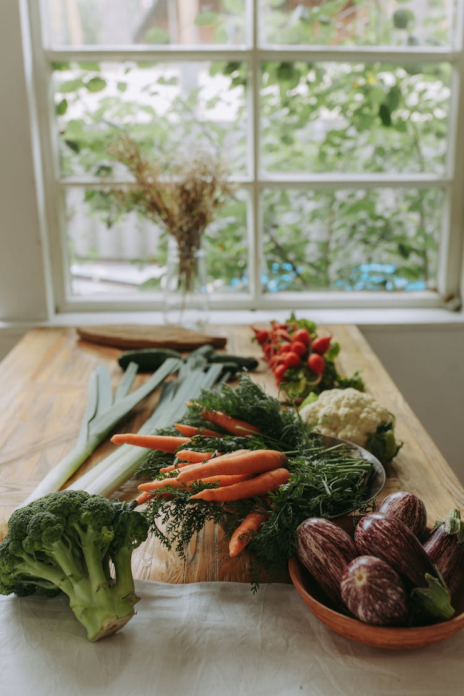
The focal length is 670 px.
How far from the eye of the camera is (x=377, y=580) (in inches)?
30.5

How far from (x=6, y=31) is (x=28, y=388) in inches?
49.7

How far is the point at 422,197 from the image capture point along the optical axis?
263cm

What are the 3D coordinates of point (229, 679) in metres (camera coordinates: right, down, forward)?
(0.00, 0.39, 0.80)

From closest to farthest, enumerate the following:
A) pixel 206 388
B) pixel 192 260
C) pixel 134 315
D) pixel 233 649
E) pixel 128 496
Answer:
pixel 233 649 < pixel 128 496 < pixel 206 388 < pixel 192 260 < pixel 134 315

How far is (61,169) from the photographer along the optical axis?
102 inches

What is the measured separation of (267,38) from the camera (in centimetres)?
246

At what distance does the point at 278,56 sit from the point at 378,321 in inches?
40.4

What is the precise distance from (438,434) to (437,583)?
1.85m

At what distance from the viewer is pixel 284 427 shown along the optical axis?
1229 mm

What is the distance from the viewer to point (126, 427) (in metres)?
1.53

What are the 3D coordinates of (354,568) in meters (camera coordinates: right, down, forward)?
(0.14, 0.26, 0.79)

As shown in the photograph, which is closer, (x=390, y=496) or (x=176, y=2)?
(x=390, y=496)

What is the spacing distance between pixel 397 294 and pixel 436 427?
549 millimetres

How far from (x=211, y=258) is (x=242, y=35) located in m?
0.82

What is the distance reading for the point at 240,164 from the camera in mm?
2592

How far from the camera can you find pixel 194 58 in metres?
2.45

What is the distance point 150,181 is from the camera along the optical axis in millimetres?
2338

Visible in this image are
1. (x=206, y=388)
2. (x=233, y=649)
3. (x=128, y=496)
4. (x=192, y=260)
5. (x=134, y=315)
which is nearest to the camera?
(x=233, y=649)

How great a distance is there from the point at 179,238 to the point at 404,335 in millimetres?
919

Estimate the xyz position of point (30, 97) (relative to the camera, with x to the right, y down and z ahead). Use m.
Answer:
(-0.69, -0.86, 2.30)

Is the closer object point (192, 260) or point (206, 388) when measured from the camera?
point (206, 388)

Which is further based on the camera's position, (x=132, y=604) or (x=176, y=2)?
(x=176, y=2)
